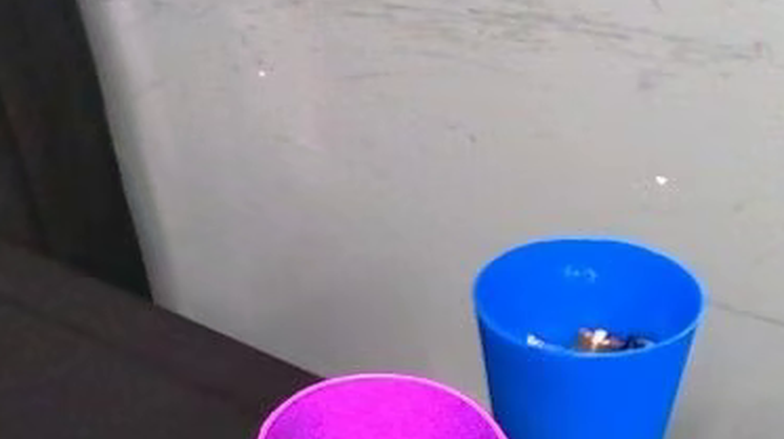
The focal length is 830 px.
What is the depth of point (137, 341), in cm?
55.5
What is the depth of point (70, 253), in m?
0.942
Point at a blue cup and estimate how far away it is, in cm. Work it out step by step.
Location: (585, 416)
Opposite edges: (486, 363), (670, 417)
Size in pixels = √((670 − 486)² + (417 − 363)²) = 192 px
True size ≈ 5.1 cm
Depth = focal length × true size ÷ size in pixels = 830 × 5.1 ÷ 192 = 22.0 cm
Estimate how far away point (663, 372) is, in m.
0.213
